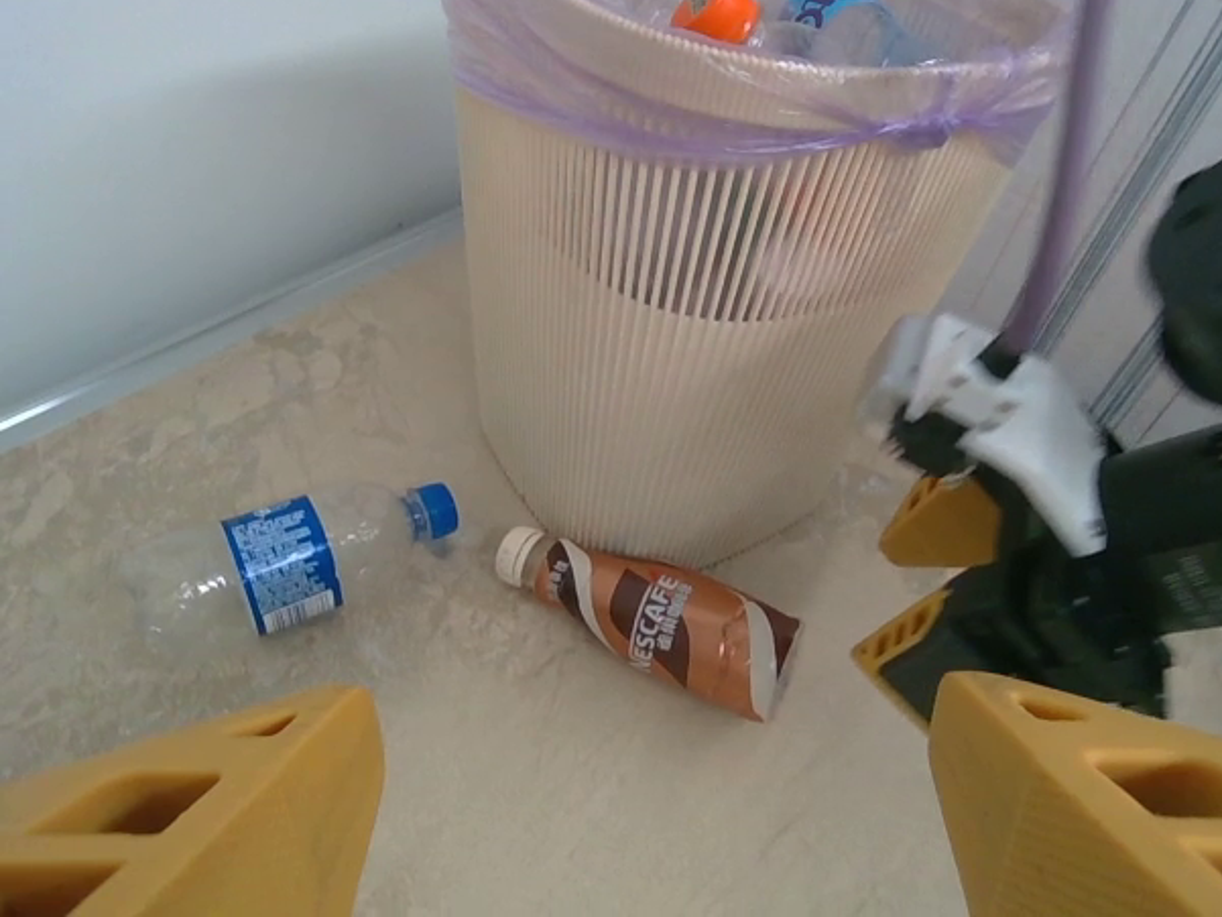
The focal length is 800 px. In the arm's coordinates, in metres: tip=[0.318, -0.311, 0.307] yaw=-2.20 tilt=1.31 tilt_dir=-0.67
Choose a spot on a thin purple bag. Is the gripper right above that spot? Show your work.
Thin purple bag: at (531, 84)
Where the gripper would land: below the image
Error right in the image ≈ -0.043 m
Error up in the image ≈ 0.256 m
Image right, in the arm's axes = (cos(yaw), sin(yaw)) = (cos(-2.20), sin(-2.20)) = (-0.589, -0.808)
Image up, in the arm's axes = (-sin(yaw), cos(yaw)) = (0.808, -0.589)
Move = error right × image right + error up × image up = -0.043 × (-0.589, -0.808) + 0.256 × (0.808, -0.589) = (0.232, -0.116) m
Goal = tip + move = (0.318, -0.311) + (0.232, -0.116) = (0.550, -0.427) m
Distance to move = √(0.232² + (-0.116)²) = 0.259 m
Lined up (within 0.02 m)? 0.259 ≥ 0.02, so no
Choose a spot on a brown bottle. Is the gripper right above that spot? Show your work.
Brown bottle: at (651, 623)
Where the gripper would land: below the image
Error right in the image ≈ 0.038 m
Error up in the image ≈ 0.177 m
Image right, in the arm's axes = (cos(yaw), sin(yaw)) = (cos(-2.20), sin(-2.20)) = (-0.589, -0.808)
Image up, in the arm's axes = (-sin(yaw), cos(yaw)) = (0.808, -0.589)
Move = error right × image right + error up × image up = 0.038 × (-0.589, -0.808) + 0.177 × (0.808, -0.589) = (0.121, -0.135) m
Goal = tip + move = (0.318, -0.311) + (0.121, -0.135) = (0.439, -0.446) m
Distance to move = √(0.121² + (-0.135)²) = 0.181 m
Lined up (within 0.02 m)? 0.181 ≥ 0.02, so no
